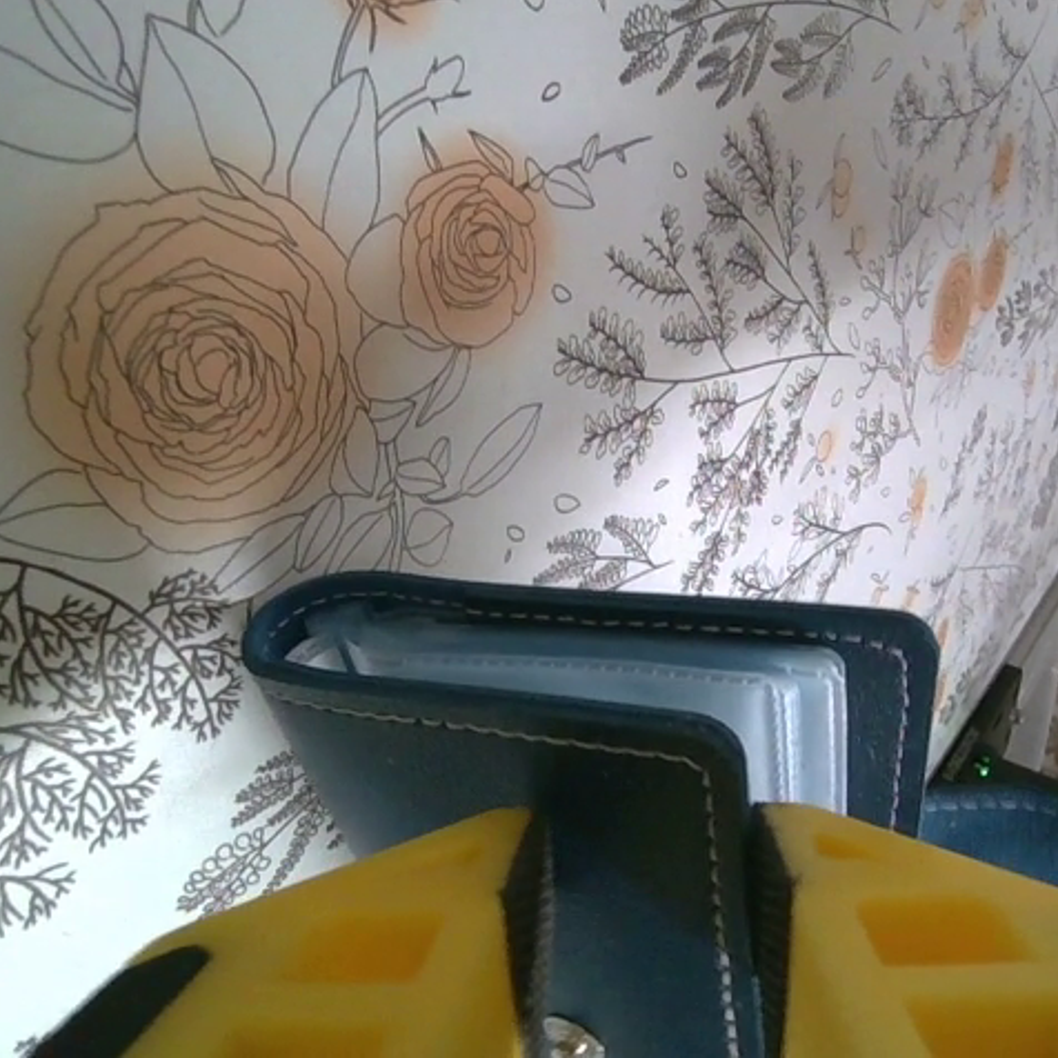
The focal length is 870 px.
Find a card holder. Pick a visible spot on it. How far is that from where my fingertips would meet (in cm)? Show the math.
Where the fingertips would meet: pixel (646, 842), depth ≈ 9.4 cm
Card holder: pixel (436, 703), depth ≈ 8.8 cm
Ahead = object depth − fingertip depth = 8.8 − 9.4 = -0.6 cm
Right of the fingertips ≈ -2.2 cm
Down from the fingertips ≈ -1.6 cm
Distance = √(ahead² + right² + down²) = √((-0.6)² + (-2.2)² + (-1.6)²) = 2.8 cm
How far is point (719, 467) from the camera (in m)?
0.197
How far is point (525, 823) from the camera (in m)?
0.085
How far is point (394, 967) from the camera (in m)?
0.069
